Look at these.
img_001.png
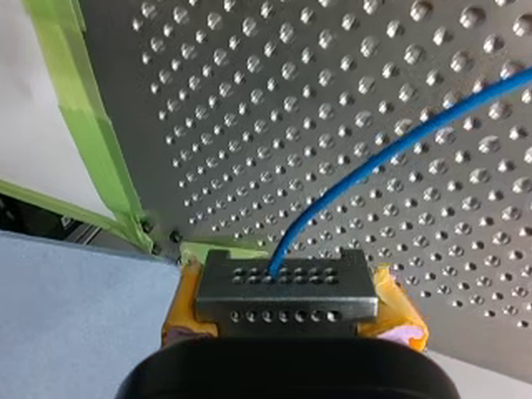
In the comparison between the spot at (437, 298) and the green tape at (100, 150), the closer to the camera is the spot at (437, 298).
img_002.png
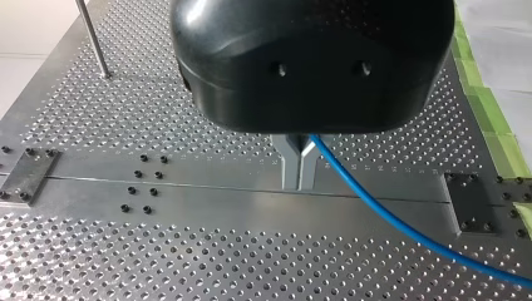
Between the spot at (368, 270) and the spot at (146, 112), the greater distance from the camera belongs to the spot at (146, 112).
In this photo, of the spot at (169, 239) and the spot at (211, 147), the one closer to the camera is the spot at (169, 239).
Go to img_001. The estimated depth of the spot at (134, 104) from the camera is 13.0 in.
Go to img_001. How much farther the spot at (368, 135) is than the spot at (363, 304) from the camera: 6.0 in.
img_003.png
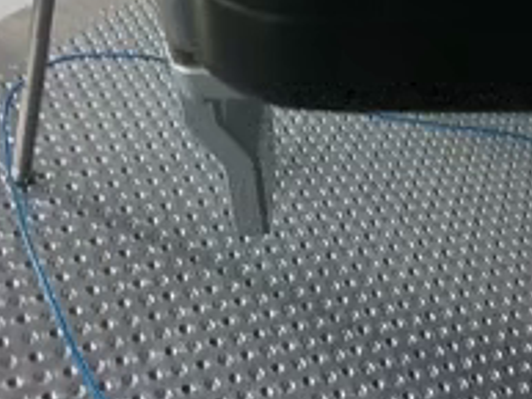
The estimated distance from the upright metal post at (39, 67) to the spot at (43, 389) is 7.7 in.
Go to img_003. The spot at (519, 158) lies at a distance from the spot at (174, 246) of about 15.1 in.
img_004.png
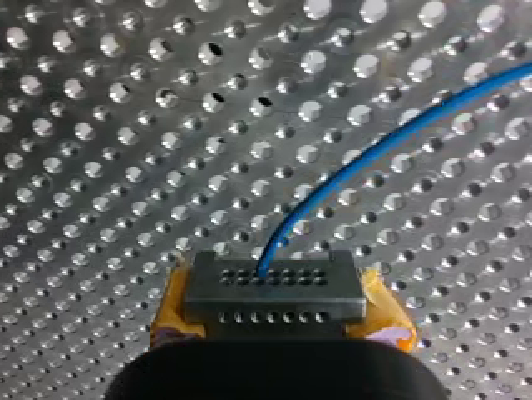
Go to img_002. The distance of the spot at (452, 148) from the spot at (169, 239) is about 17.7 in.
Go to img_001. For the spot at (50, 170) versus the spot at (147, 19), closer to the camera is the spot at (147, 19).
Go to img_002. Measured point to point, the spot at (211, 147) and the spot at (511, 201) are 17.4 in apart.
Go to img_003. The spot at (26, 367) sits 18.1 in from the camera.
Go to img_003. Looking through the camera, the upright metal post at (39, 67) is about 20.8 in away.
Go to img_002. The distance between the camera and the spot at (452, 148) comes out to 23.7 in.
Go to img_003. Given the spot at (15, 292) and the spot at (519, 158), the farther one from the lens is the spot at (519, 158).
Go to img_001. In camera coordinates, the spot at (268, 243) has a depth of 14.6 in.
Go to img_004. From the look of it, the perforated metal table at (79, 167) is 9.5 in from the camera.
